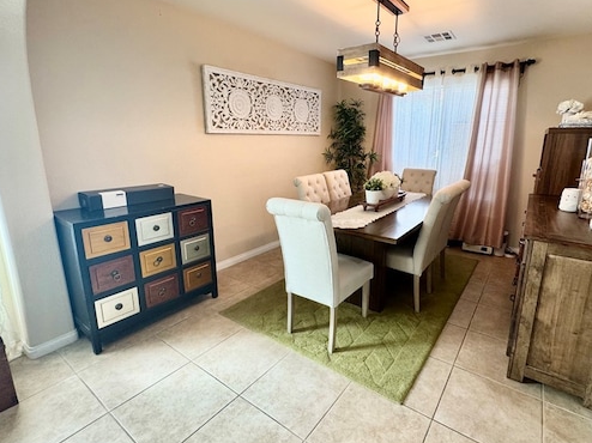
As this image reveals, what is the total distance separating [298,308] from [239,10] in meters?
2.63

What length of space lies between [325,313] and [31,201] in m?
2.10

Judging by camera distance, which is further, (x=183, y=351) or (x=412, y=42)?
(x=412, y=42)

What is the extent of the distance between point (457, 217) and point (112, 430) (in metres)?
3.80

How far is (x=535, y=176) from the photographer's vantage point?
2944 mm

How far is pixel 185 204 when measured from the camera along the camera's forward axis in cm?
250

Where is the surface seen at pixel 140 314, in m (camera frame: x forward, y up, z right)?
(2.38, -0.66, -1.09)

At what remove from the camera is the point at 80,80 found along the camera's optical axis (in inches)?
90.9

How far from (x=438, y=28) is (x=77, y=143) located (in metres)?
3.25

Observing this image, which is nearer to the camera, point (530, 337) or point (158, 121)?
point (530, 337)

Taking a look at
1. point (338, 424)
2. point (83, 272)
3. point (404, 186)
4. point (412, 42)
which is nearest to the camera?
point (338, 424)

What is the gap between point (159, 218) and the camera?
2377 millimetres

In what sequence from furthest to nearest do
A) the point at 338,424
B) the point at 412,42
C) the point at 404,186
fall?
the point at 404,186 > the point at 412,42 > the point at 338,424

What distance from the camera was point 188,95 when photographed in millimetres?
2891

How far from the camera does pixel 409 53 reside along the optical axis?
12.1 feet

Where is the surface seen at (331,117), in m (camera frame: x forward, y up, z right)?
(4.49, 1.56, 0.56)

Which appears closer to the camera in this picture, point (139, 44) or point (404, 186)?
point (139, 44)

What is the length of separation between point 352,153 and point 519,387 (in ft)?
11.2

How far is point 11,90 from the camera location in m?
1.86

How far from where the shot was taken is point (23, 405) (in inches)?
72.2

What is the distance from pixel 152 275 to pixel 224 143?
152 cm

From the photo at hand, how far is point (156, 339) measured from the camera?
7.64 feet

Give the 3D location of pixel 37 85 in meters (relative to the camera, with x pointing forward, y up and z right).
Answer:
(2.15, 0.89, -1.66)
